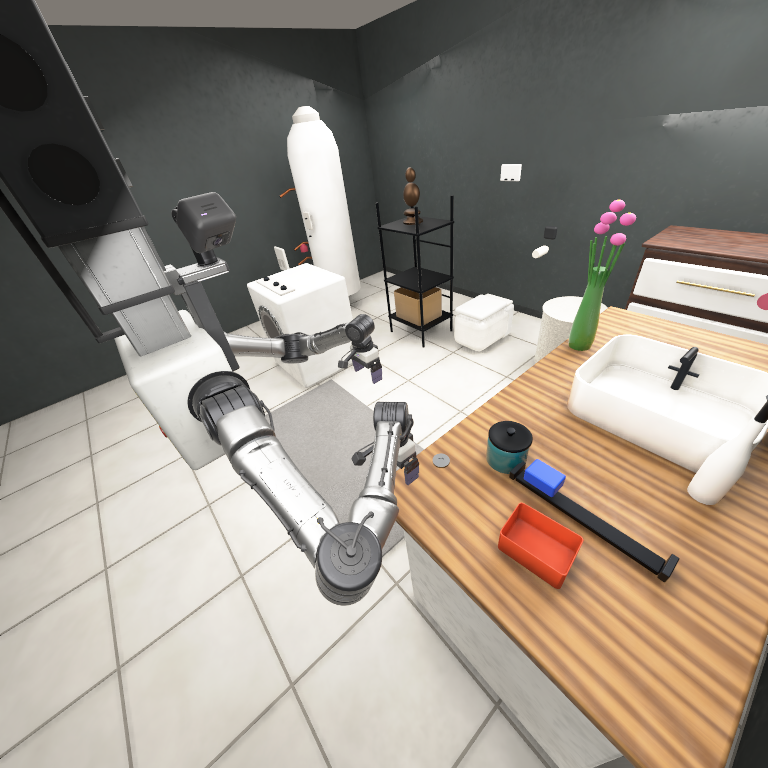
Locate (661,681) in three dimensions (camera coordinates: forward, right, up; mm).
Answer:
(740, 605, -648)

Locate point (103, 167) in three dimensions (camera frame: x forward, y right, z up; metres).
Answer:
(0.552, -0.456, 0.352)

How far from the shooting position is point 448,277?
3283 mm

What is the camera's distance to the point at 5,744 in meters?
1.416

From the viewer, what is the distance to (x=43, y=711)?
1488mm

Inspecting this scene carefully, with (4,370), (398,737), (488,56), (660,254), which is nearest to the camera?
(398,737)

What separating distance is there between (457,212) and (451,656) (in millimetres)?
3953

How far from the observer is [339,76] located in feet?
12.620

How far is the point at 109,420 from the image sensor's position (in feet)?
10.195

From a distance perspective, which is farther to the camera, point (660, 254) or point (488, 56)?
point (488, 56)

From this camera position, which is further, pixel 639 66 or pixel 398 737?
pixel 639 66

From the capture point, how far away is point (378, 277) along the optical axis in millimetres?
5179

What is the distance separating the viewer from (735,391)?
1.298 m

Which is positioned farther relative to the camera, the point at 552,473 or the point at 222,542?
the point at 222,542

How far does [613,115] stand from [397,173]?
95.98 inches

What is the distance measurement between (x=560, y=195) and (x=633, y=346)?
2.112m

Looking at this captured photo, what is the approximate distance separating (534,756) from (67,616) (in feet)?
7.501

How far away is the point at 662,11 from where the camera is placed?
2059 millimetres

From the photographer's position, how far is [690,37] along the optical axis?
2023 millimetres

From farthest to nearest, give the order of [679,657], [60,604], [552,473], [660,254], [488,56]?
[488,56] > [660,254] > [60,604] > [552,473] > [679,657]

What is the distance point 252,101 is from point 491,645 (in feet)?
15.424

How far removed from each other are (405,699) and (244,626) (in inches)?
32.39

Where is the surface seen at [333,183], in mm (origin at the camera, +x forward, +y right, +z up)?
(3491, -519, 2061)
